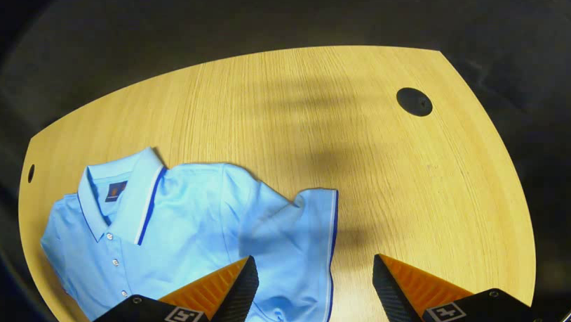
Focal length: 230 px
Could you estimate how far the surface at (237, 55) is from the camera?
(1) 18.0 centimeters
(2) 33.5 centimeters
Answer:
2
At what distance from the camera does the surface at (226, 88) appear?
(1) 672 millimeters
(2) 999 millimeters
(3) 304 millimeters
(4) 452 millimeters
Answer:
3
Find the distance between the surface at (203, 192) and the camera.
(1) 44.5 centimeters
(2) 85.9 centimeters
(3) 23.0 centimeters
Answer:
3
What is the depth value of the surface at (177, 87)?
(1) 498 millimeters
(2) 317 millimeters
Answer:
2
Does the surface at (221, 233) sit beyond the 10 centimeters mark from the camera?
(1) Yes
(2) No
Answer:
1
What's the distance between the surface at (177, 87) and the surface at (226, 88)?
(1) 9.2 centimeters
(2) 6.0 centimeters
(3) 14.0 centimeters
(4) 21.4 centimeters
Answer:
1
